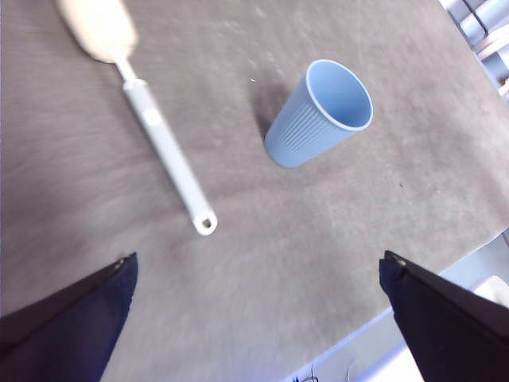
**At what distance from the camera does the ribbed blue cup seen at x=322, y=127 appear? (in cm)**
34.5

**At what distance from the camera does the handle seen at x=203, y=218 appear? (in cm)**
34.6

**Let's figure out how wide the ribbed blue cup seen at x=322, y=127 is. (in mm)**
70

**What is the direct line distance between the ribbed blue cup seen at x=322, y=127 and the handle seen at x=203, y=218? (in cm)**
14.3

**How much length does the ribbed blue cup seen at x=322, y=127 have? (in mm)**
119

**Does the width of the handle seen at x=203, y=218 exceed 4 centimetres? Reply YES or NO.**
NO

